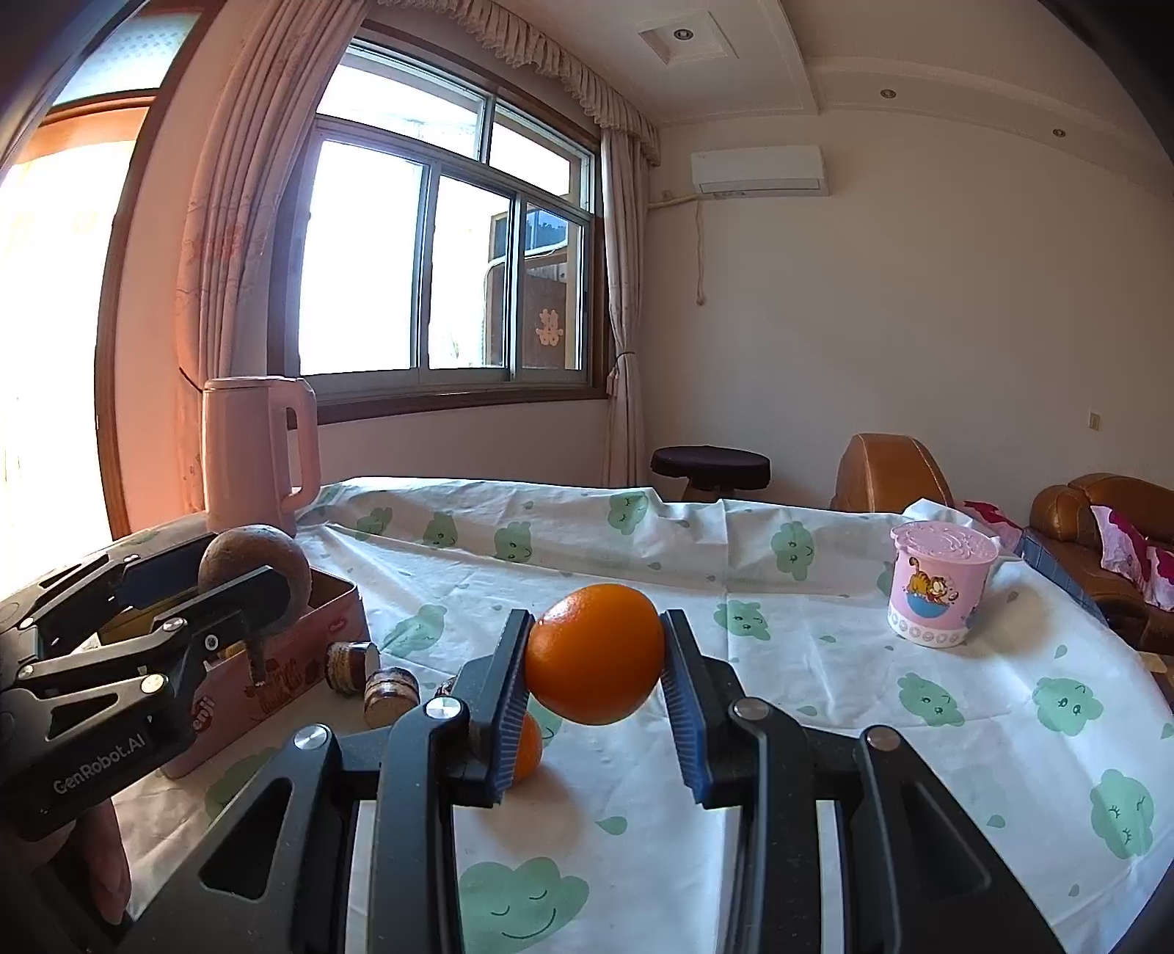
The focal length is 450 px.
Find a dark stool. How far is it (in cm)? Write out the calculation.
Location: (715, 472)
Edge pixels: (657, 473), (770, 473)
Apparent size = 770 - 657 = 113 px
Actual size: about 54.4 cm
Depth = focal length * actual size / apparent size = 450 * 54.4 / 113 = 216.6 cm
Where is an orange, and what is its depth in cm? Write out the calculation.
Location: (596, 647)
Edge pixels: (525, 654), (662, 654)
Apparent size = 662 - 525 = 137 px
Actual size: about 3.2 cm
Depth = focal length * actual size / apparent size = 450 * 3.2 / 137 = 10.5 cm
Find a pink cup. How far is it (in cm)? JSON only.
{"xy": [943, 561], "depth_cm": 26.1}
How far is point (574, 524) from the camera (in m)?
0.465
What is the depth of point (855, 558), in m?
0.387
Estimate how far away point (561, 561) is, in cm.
44.3
